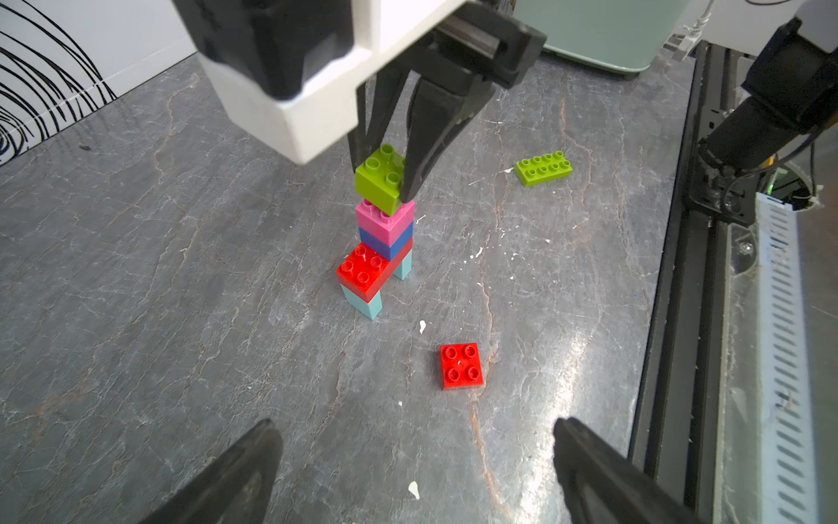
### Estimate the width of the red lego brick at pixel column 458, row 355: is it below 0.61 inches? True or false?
False

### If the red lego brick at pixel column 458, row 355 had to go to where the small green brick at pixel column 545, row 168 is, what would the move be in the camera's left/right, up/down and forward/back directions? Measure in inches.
Right by 4.8 inches, then up by 7.1 inches, then forward by 4.4 inches

